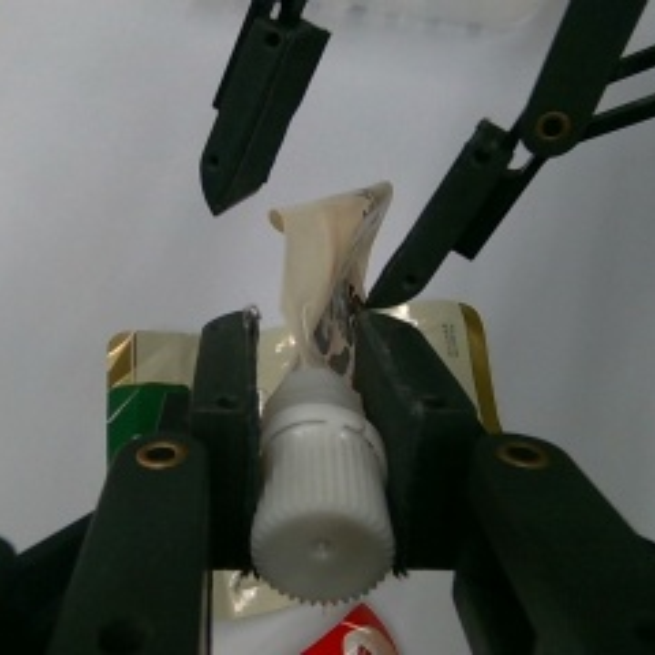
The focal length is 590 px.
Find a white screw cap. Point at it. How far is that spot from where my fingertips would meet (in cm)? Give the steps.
Where the fingertips would meet: pixel (293, 367), depth ≈ 11.4 cm
White screw cap: pixel (320, 530), depth ≈ 7.5 cm
Ahead = object depth − fingertip depth = 7.5 − 11.4 = -3.9 cm
Right of the fingertips ≈ 0.0 cm
Down from the fingertips ≈ 1.8 cm
Distance = √(ahead² + right² + down²) = √((-3.9)² + 0.0² + 1.8²) = 4.3 cm
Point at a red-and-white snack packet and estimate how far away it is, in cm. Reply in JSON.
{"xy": [361, 620], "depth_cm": 23.1}
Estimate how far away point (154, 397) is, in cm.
27.0
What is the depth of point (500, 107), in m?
0.324
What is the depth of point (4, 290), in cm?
33.0
